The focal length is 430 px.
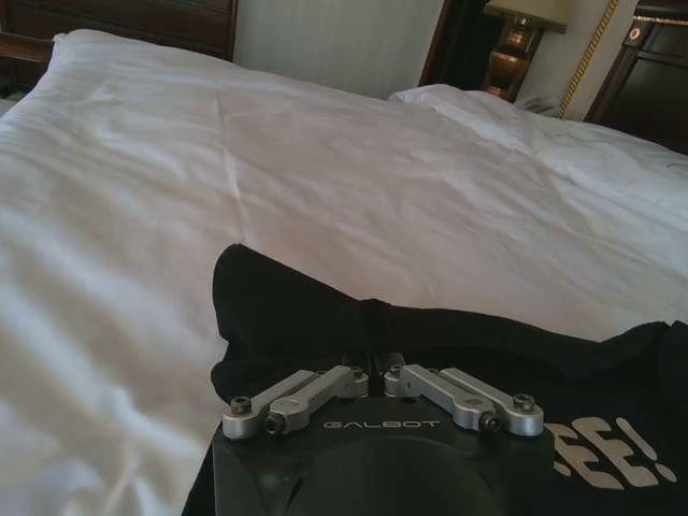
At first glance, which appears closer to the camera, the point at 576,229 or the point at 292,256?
the point at 292,256

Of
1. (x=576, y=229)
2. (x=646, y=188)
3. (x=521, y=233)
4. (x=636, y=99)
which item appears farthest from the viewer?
(x=636, y=99)

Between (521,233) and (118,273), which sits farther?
(521,233)

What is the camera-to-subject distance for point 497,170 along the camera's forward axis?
87.1 cm

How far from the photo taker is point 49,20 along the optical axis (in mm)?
2196

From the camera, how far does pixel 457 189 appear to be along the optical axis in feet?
2.376

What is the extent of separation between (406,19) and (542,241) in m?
3.176

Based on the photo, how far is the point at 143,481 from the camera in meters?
0.202

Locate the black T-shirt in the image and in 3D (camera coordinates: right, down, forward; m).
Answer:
(452,356), at (0.083, 0.073, 0.331)

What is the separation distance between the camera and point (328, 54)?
3182 millimetres

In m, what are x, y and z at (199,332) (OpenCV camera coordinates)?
(-0.105, 0.049, 0.302)

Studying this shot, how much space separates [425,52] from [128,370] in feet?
12.124

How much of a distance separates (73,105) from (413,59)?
10.624 ft

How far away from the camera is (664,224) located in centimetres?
80.3

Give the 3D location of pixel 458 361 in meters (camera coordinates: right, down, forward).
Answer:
(0.088, 0.077, 0.332)

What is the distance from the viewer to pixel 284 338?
276 mm

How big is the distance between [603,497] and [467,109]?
1.353 meters

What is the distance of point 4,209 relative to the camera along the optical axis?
37.9 centimetres
